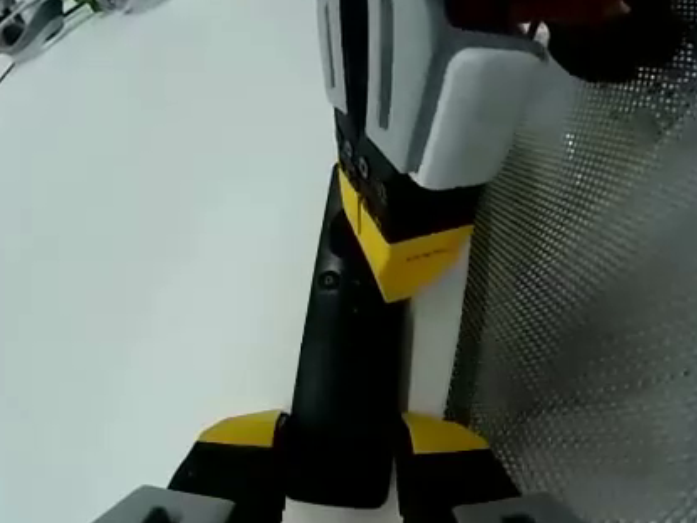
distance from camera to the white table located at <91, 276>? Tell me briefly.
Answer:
15.8 cm, roughly.
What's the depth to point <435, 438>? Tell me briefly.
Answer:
8.8 cm.
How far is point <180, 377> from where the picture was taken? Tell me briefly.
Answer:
Looks like 13.5 cm.
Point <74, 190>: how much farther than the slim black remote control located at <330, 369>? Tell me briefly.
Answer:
I'd say 6.6 cm.
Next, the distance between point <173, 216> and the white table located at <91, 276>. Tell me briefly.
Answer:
I get 6.0 cm.
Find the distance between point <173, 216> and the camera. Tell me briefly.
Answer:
Somewhere near 17.5 cm.
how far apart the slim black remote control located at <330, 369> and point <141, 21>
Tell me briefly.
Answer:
About 49.4 cm.
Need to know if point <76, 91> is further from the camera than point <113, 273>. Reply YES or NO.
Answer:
YES
